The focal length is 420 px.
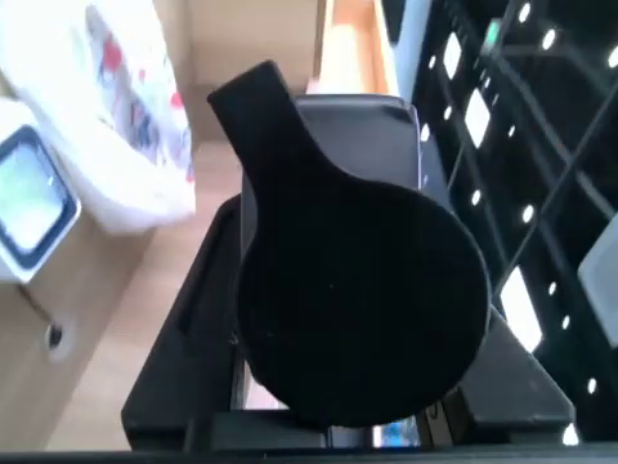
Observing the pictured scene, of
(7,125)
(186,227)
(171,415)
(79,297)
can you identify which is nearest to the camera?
(171,415)

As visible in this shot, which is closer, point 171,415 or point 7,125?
point 171,415

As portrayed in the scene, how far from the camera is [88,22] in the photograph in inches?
17.24

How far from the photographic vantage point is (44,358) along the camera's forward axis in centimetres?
42.6

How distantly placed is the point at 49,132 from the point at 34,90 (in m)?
0.044

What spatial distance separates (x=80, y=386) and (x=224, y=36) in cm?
65.1

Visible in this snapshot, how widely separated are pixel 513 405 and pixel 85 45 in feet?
1.716

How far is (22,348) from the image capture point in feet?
1.283

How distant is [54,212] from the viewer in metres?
0.327

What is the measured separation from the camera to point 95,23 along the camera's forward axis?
44.9 cm

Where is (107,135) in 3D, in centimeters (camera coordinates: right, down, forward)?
(-20.4, -9.8, 41.1)

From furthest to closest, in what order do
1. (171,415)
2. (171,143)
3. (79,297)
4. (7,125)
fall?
(171,143), (79,297), (7,125), (171,415)

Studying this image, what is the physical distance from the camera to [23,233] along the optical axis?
0.294 meters

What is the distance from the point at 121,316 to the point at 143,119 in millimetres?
282

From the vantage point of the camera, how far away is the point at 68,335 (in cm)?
46.8

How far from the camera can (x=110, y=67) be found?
0.494m

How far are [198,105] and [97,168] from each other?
493 millimetres

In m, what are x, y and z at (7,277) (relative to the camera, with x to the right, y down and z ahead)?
(-0.224, 0.034, 0.294)

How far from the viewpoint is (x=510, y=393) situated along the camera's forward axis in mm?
73

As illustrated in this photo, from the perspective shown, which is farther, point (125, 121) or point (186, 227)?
point (186, 227)

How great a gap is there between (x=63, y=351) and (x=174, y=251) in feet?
0.814

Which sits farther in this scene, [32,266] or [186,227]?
[186,227]

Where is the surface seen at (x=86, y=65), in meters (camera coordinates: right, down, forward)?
(-0.249, -0.188, 0.452)
